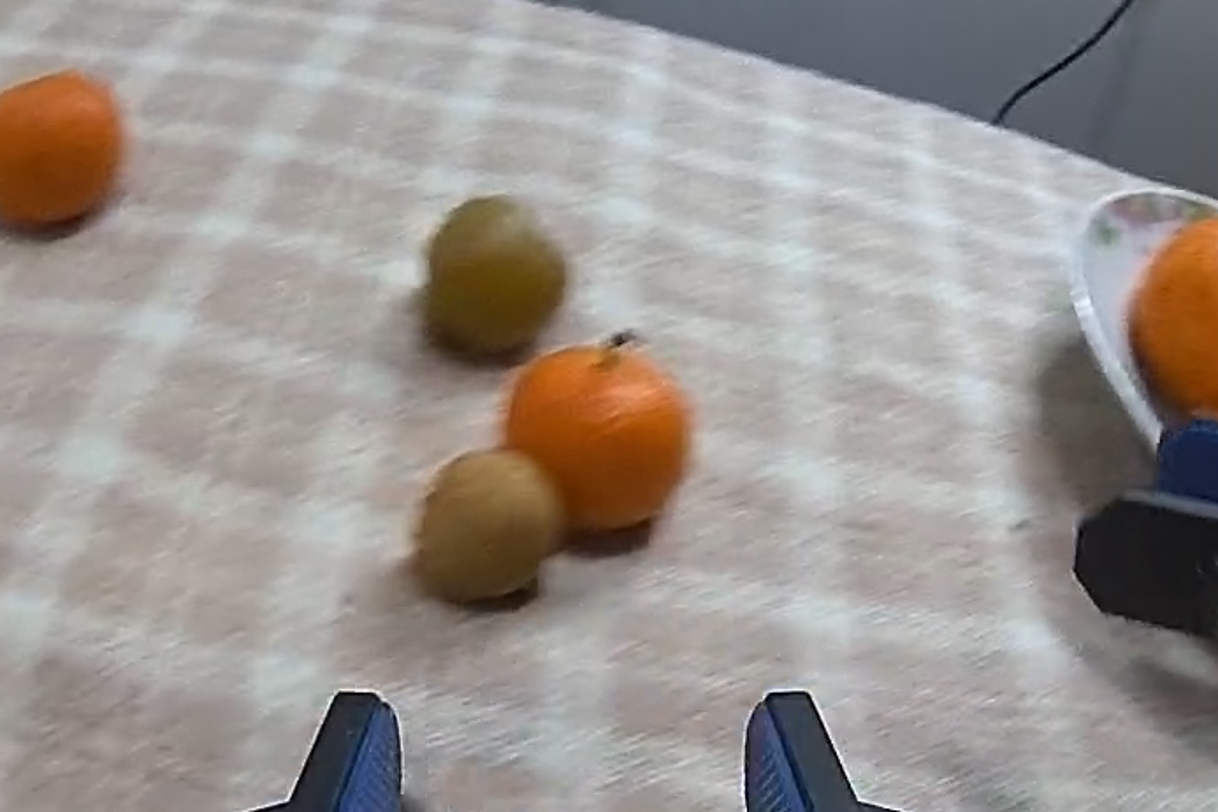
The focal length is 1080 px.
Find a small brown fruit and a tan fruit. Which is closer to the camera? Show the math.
Small brown fruit: pixel (491, 517), depth ≈ 18.1 cm
Tan fruit: pixel (491, 262), depth ≈ 22.5 cm
Depths: 18.1 < 22.5
Answer: small brown fruit
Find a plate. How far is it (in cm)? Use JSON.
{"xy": [1125, 231], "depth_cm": 28.6}
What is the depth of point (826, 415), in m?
0.247
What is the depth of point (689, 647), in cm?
19.5
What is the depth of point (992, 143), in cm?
36.8
